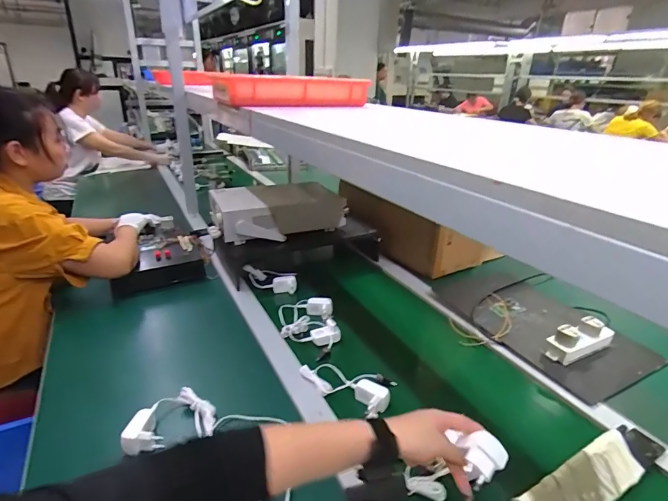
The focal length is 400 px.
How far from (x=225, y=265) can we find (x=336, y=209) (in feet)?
1.170

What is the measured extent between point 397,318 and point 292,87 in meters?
0.716

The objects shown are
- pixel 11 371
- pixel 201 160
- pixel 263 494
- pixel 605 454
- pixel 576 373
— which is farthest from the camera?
pixel 201 160

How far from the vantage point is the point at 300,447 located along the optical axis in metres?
0.417

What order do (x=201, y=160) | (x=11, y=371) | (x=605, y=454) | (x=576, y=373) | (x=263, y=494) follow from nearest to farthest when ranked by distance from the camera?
(x=263, y=494)
(x=605, y=454)
(x=576, y=373)
(x=11, y=371)
(x=201, y=160)

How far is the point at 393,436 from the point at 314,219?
74.1 centimetres

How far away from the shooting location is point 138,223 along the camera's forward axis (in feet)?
3.750

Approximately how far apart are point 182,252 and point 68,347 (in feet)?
1.177

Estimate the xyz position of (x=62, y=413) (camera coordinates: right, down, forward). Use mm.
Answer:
(-690, 414, 1009)

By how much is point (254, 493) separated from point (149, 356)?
756 mm

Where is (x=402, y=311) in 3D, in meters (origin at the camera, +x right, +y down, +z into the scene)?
(0.206, 0.185, 1.203)

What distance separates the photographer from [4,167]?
2.995 feet

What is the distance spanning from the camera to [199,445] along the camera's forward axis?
39.4 centimetres

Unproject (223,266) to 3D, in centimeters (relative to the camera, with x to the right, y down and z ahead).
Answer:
(-31.7, 4.7, 113.8)

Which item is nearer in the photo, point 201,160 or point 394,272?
point 394,272

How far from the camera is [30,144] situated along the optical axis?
90.0 cm

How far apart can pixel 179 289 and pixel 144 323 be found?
0.120 m

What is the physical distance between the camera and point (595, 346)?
837 millimetres

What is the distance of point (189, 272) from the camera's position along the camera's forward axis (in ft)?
3.447

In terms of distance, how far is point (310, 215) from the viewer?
1102mm

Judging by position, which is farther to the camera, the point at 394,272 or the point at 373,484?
the point at 394,272

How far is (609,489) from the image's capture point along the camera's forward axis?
555 millimetres

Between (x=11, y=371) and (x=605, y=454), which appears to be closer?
(x=605, y=454)
